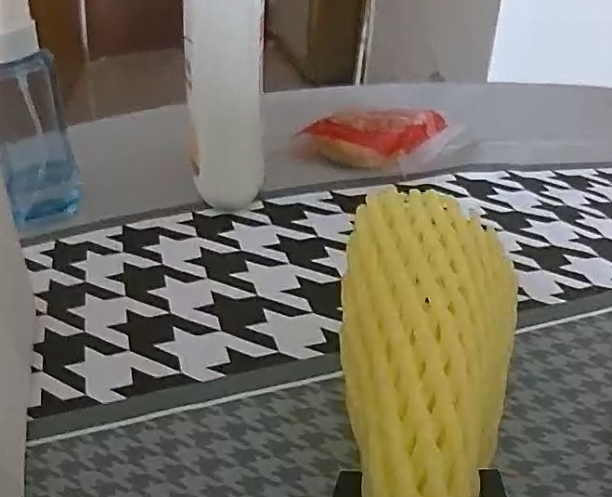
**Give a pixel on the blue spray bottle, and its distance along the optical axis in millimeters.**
[28, 131], 265 millimeters

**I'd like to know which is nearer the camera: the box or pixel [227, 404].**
no box in view

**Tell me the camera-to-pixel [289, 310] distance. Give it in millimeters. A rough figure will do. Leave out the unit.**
223

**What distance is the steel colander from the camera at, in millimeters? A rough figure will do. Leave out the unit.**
no steel colander in this image

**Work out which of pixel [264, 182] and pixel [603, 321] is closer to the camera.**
pixel [603, 321]

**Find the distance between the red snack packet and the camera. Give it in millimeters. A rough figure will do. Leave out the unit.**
315

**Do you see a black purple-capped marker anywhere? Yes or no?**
no

